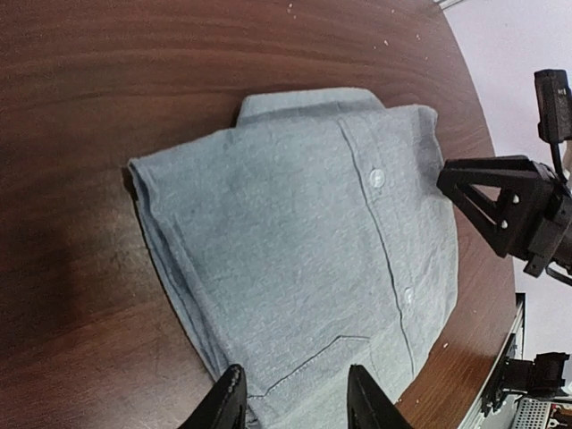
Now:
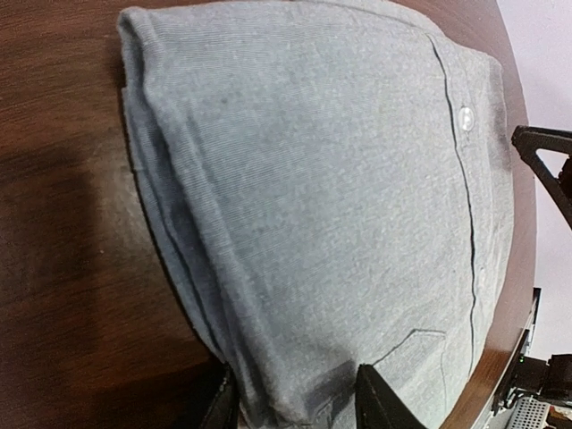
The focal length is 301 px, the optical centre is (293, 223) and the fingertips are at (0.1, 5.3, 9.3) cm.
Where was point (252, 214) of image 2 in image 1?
[213, 271]
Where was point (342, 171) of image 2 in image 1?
[266, 240]
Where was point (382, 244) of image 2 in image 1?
[301, 280]
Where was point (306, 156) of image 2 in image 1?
[241, 235]
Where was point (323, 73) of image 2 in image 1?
[250, 180]
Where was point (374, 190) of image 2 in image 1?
[290, 248]
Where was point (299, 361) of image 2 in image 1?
[252, 354]
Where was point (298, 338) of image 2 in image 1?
[249, 339]
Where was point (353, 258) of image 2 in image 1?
[280, 291]
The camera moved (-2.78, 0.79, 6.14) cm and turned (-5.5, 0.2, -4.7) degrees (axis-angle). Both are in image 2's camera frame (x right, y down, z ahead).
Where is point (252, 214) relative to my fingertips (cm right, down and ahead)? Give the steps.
Same point in image 1: (213, 271)
Lens distortion: too large to triangulate
Estimated depth: about 7.3 cm
Right of the camera = (x - centre x) * depth / focal length = (252 - 293) * 7.3 / 301 = -1.0 cm
Down from the camera = (y - centre y) * depth / focal length = (214 - 223) * 7.3 / 301 = -0.2 cm
Offset = (right, down, depth) - fingertips = (-1.0, -0.2, 7.3) - (0.1, 5.3, 9.3) = (-1.1, -5.5, -2.0) cm
Would the fingertips close on that exact spot? no
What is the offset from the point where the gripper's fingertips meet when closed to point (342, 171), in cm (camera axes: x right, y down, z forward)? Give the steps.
Same point in image 1: (266, 240)
Lens distortion: small
Without the rotation = (266, 240) rotated by (5.5, -0.2, 4.7) degrees = (265, 209)
Disparity in x = 265 - 342 = -77 px
Pixels from centre = 265 - 293 = -28 px
Depth = (focal length * move right - pixels from centre * move ahead) / disparity = (301 * (-2.78) - (-28) * 6.14) / (-77) = (-836.78 - (-171.92)) / (-77) = -664.86 / (-77) = 8.6 cm
Right of the camera = (x - centre x) * depth / focal length = (342 - 293) * 8.6 / 301 = 1.4 cm
Down from the camera = (y - centre y) * depth / focal length = (171 - 223) * 8.6 / 301 = -1.5 cm
Offset = (right, down, depth) - fingertips = (1.4, -1.5, 8.6) - (0.1, 5.3, 9.3) = (1.3, -6.8, -0.7) cm
Would the fingertips close on that exact spot? no
